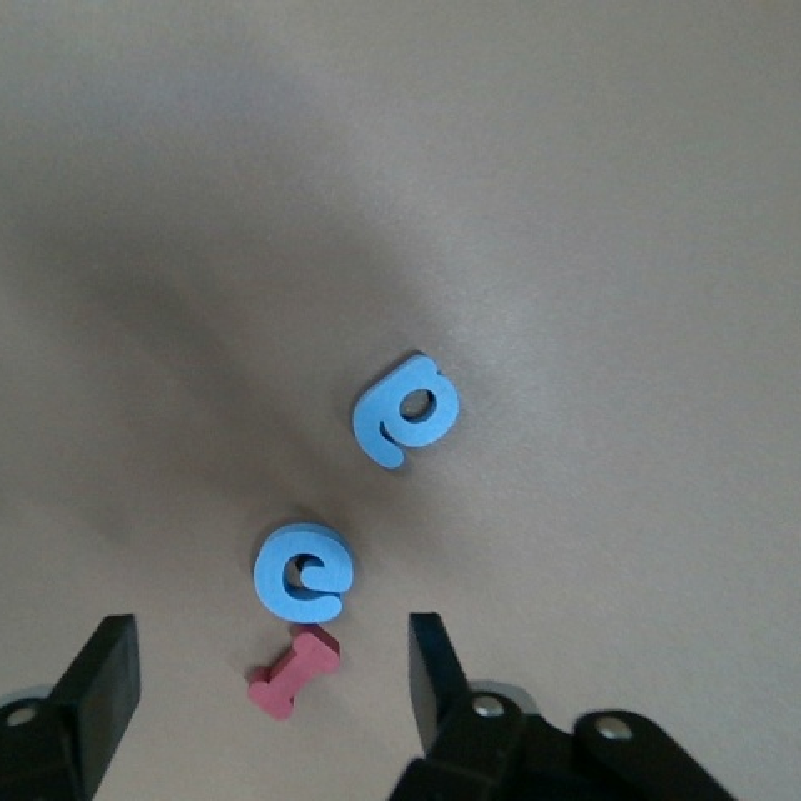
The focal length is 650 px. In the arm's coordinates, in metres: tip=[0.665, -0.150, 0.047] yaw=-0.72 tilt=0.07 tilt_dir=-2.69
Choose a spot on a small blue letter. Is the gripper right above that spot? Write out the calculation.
Small blue letter: pixel (314, 601)
Where the gripper would land: (283, 567)
Offset right in the image ≈ 0.010 m
Offset up in the image ≈ -0.013 m
Image right, in the arm's axes = (cos(yaw), sin(yaw)) = (cos(-0.72), sin(-0.72)) = (0.752, -0.659)
Image up, in the arm's axes = (-sin(yaw), cos(yaw)) = (0.659, 0.752)
Move = offset right * image right + offset up * image up = 0.010 * (0.752, -0.659) + (-0.013) * (0.659, 0.752) = (-0.001, -0.016) m
Goal = tip + move = (0.665, -0.150) + (-0.001, -0.016) = (0.664, -0.166) m
Length of the move = sqrt((-0.001)^2 + (-0.016)^2) = 0.016 m
Lined up (within 0.02 m)? 0.016 < 0.02, so yes
